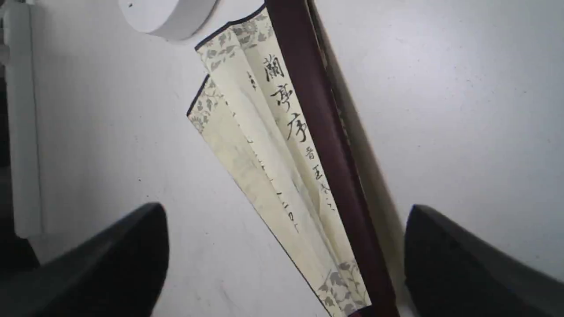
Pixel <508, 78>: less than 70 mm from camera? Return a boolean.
False

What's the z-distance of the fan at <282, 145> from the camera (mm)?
~236 mm

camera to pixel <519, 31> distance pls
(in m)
~0.162 m

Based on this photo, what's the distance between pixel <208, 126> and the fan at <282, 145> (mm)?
~108 mm

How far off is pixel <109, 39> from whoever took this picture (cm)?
~46.7 cm

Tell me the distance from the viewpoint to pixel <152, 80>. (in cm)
~39.3 cm

